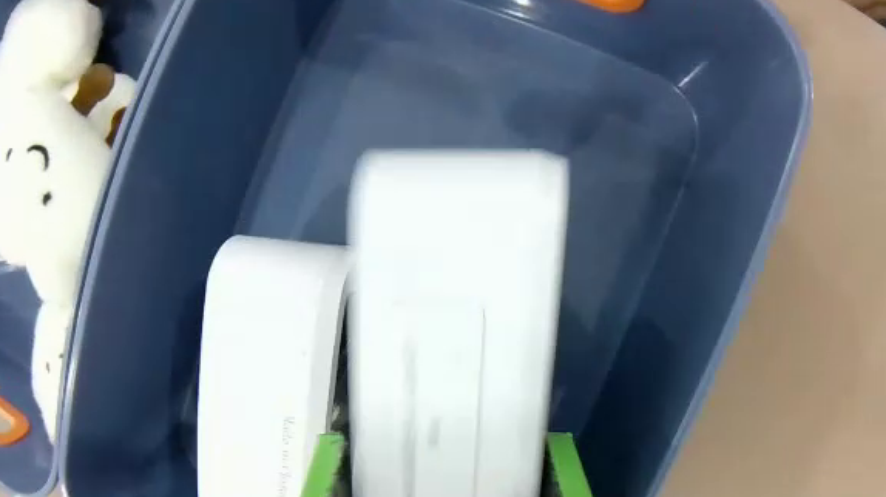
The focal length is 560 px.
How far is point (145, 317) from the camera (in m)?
0.191
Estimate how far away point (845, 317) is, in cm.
22.9
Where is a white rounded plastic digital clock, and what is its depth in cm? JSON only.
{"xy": [454, 437], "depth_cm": 15.6}
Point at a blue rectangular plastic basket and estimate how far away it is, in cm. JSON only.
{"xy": [740, 221], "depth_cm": 15.5}
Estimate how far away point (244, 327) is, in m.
0.160
